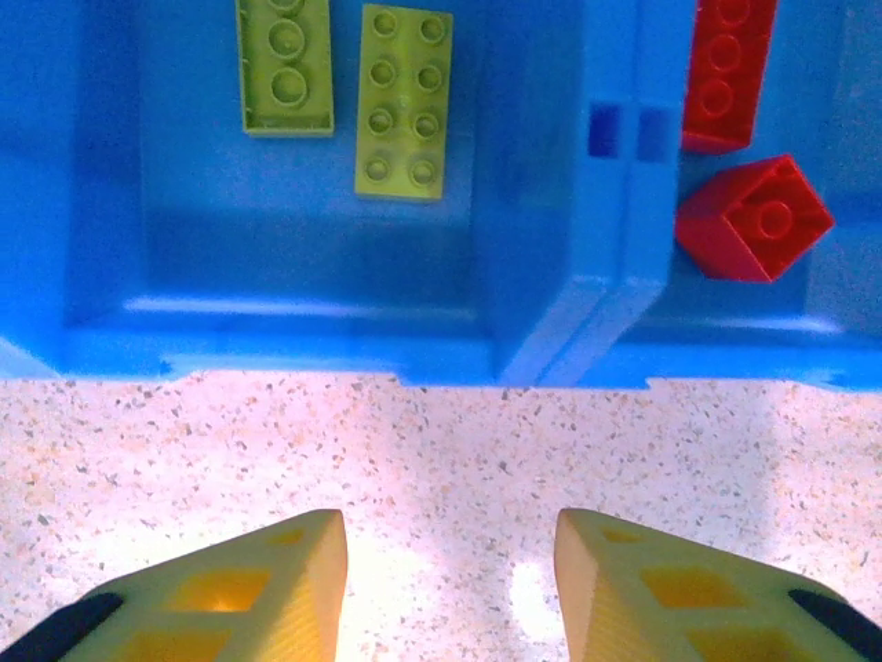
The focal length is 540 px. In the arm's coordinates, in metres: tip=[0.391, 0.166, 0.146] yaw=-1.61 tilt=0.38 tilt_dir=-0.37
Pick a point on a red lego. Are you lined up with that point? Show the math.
Red lego: pixel (758, 214)
Where the gripper would land: (408, 388)
Offset right in the image: about 0.120 m
Offset up in the image: about 0.066 m
Image right, in the arm's axes = (cos(yaw), sin(yaw)) = (cos(-1.61), sin(-1.61)) = (-0.039, -0.999)
Image up, in the arm's axes = (-sin(yaw), cos(yaw)) = (0.999, -0.039)
Move = offset right * image right + offset up * image up = 0.120 * (-0.039, -0.999) + 0.066 * (0.999, -0.039) = (0.061, -0.122) m
Target = tip + move = (0.391, 0.166) + (0.061, -0.122) = (0.452, 0.044) m
Distance to move = sqrt(0.061^2 + (-0.122)^2) = 0.136 m
Lined up (within 0.02 m)? 0.136 >= 0.02, so no
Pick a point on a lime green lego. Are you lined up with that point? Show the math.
Lime green lego: pixel (405, 42)
Where the gripper would land: (408, 388)
Offset right in the image: about 0.000 m
Offset up in the image: about 0.127 m
Image right, in the arm's axes = (cos(yaw), sin(yaw)) = (cos(-1.61), sin(-1.61)) = (-0.039, -0.999)
Image up, in the arm's axes = (-sin(yaw), cos(yaw)) = (0.999, -0.039)
Move = offset right * image right + offset up * image up = 0.000 * (-0.039, -0.999) + 0.127 * (0.999, -0.039) = (0.127, -0.005) m
Target = tip + move = (0.391, 0.166) + (0.127, -0.005) = (0.518, 0.161) m
Distance to move = sqrt(0.127^2 + (-0.005)^2) = 0.127 m
Lined up (within 0.02 m)? 0.127 >= 0.02, so no
